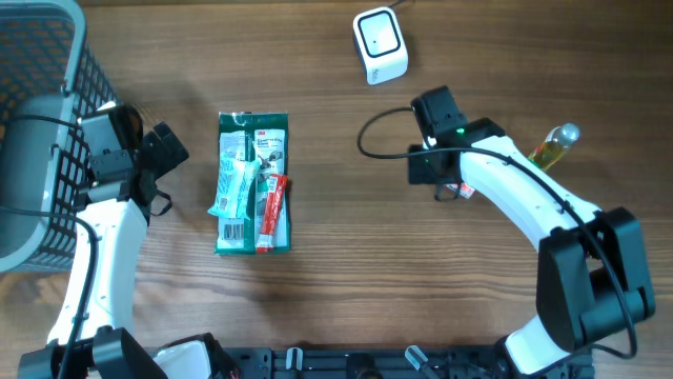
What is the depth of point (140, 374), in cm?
42.0
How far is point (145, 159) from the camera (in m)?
0.687
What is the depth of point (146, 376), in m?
0.432
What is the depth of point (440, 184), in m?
0.807
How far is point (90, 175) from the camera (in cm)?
73.6
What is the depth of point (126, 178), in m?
0.567
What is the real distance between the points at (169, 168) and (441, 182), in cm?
43.8
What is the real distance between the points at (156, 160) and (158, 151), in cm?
1.5
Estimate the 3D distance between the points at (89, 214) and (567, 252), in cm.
49.4
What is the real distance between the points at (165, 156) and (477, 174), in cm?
46.3
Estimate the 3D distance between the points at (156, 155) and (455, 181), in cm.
48.1
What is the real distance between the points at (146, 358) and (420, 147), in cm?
53.3
